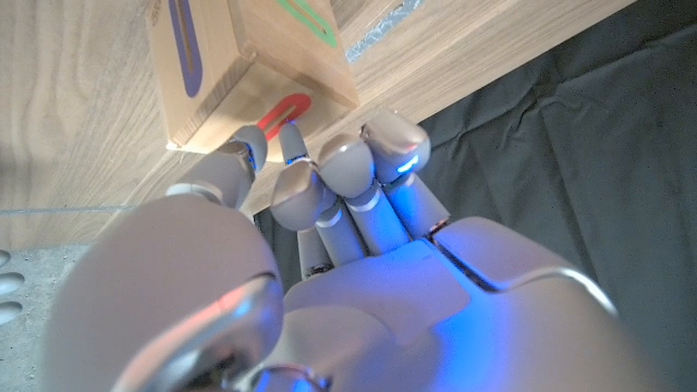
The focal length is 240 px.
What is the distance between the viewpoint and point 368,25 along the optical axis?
217 millimetres

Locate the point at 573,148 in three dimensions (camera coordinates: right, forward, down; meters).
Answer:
(0.362, 0.380, -0.077)

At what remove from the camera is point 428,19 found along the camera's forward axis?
231 millimetres

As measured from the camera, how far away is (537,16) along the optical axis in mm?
280

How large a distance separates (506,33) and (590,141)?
0.22 m

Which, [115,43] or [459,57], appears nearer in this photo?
[115,43]

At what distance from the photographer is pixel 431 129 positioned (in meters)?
0.49

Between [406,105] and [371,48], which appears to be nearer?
[371,48]

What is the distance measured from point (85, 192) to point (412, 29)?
44.3 centimetres

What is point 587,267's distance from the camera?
0.38 metres

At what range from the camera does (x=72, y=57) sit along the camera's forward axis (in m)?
0.16

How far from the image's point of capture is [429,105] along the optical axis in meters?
0.41

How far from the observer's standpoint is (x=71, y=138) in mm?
231

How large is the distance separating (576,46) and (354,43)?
379 millimetres

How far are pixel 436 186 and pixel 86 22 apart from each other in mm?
495

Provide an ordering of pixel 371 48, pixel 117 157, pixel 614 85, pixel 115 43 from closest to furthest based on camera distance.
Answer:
pixel 115 43
pixel 371 48
pixel 117 157
pixel 614 85

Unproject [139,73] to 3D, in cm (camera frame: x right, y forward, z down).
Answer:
(-16.0, 19.1, -9.3)
